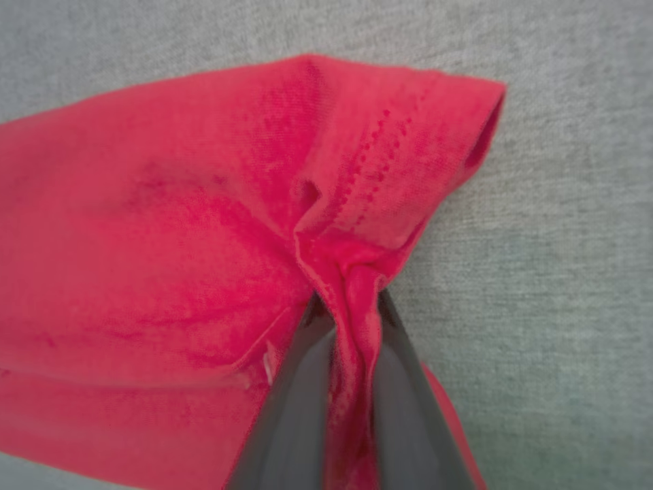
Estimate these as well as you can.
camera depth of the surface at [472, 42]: 7.8 cm.
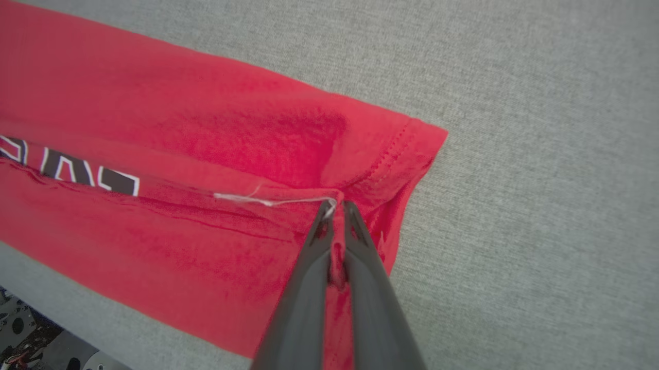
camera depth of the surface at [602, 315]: 10.9 cm.
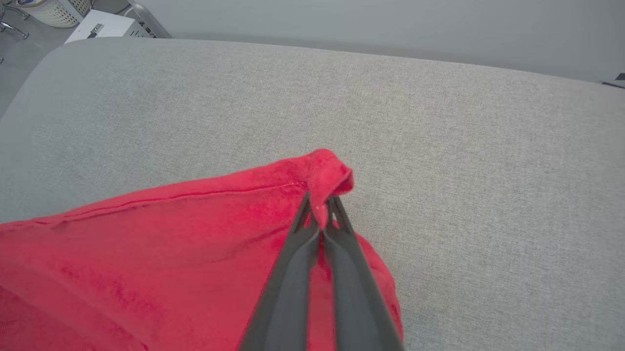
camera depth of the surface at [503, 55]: 43.5 cm.
